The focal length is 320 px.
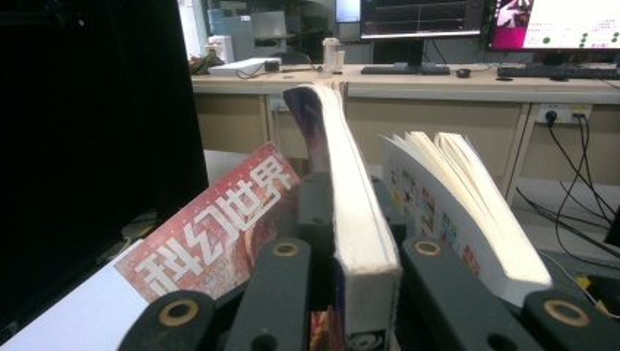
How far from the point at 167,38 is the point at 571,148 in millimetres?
1702

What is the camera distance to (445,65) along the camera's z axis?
5.896 feet

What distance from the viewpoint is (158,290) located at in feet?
0.841

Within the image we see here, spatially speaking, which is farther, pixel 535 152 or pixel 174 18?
pixel 535 152

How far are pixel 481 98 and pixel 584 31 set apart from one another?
1.918ft

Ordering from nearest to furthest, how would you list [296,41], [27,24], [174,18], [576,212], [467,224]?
[467,224] < [27,24] < [174,18] < [576,212] < [296,41]

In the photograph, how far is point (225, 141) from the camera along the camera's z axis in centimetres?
183.6

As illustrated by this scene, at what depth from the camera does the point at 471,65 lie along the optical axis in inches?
67.61

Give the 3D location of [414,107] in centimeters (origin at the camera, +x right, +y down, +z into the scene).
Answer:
(47.4, -31.1, 143.5)

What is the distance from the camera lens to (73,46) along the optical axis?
116.9 cm

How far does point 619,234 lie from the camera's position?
1210 mm

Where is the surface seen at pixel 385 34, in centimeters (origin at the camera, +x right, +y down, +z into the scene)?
(41.0, -76.9, 171.8)

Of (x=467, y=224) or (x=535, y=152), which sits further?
(x=535, y=152)

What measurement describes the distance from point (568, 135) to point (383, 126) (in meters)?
0.740

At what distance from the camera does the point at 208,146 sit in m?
1.892

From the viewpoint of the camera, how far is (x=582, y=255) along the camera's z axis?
1.463m

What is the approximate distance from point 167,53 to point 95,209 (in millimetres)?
749

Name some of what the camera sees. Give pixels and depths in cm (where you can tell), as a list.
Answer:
- dark cover [309, 120]
- pale fanned book [458, 204]: 18.3 cm
